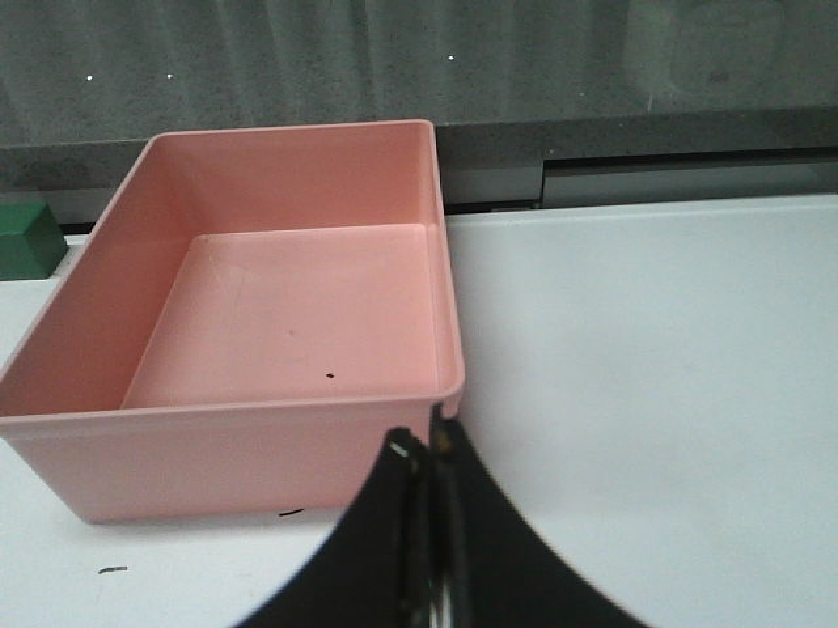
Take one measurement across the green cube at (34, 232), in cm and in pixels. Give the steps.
Real span ≈ 6.6 cm
Edge pixels: (34, 203), (34, 278)
Apparent span = 278 - 203 = 75 px
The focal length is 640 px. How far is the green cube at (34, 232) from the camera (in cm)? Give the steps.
Distance from the camera = focal length × real span / apparent span = 640 × 6.6 / 75 = 56.3 cm
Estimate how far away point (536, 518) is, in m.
0.371
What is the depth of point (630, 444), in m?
0.408
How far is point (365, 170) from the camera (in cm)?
56.8
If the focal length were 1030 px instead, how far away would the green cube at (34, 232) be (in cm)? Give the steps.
Distance from the camera = focal length × real span / apparent span = 1030 × 6.6 / 75 = 90.6 cm
